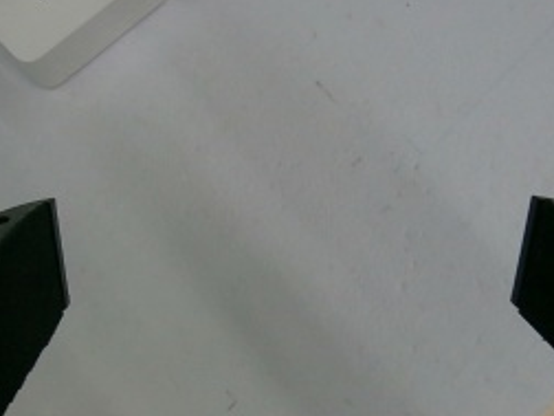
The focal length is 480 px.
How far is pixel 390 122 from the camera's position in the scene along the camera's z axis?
246 millimetres

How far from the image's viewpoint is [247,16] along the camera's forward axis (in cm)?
24.6

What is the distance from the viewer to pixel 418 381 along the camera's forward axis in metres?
0.23

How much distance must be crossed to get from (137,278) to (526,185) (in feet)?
0.64

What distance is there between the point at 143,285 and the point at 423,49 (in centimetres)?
18.6

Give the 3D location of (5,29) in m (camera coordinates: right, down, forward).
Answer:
(-0.122, -0.080, 0.201)

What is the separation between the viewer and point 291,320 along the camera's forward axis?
22.4 centimetres

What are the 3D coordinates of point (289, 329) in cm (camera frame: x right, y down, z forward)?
(0.5, 5.5, 22.3)

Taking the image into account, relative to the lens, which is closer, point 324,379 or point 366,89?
point 324,379

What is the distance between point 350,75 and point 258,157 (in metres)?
0.07

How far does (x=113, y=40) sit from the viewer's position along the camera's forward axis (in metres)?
0.23

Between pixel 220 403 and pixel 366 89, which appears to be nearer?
pixel 220 403

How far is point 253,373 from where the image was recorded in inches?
8.59

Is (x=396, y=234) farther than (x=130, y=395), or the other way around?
(x=396, y=234)

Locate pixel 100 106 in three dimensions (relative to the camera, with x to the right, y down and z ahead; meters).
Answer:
(-0.088, -0.050, 0.229)

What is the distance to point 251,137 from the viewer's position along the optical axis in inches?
9.28

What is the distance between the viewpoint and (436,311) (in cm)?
23.2

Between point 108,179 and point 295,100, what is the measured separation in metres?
0.10

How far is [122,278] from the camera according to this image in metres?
0.22

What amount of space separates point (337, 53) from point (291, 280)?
119 mm

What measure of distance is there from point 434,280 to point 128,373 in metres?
0.15
